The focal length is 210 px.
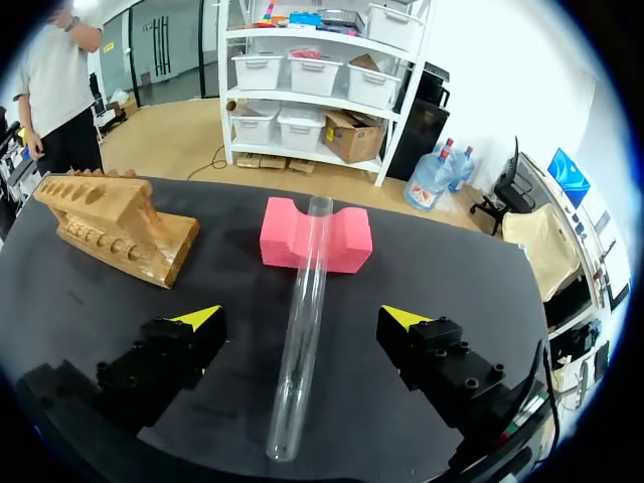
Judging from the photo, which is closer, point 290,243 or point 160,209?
point 290,243

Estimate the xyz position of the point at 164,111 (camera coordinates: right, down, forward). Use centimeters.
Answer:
(-215.7, -185.2, 224.6)

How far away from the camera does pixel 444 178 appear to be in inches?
46.04

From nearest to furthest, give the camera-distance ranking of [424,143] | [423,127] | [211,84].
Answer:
[423,127]
[424,143]
[211,84]

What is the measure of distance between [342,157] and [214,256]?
134.1 cm

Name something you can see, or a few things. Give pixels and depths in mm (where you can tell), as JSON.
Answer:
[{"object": "pink block", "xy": [342, 242], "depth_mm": 152}, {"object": "tube", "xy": [293, 393]}]

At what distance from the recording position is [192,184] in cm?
22.4

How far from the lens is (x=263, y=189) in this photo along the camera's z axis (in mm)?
230

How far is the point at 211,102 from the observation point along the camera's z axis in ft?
7.933

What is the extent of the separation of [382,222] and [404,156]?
4.894 feet

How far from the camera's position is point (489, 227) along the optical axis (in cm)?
144.5

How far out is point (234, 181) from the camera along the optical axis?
1.376 m

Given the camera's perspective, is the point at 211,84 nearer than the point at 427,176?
No

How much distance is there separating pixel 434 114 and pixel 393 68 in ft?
1.548

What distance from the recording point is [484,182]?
173.7cm

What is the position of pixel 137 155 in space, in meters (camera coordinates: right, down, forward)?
(-1.736, -0.803, 1.528)

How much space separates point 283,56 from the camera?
0.881m

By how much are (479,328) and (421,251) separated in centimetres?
11.3
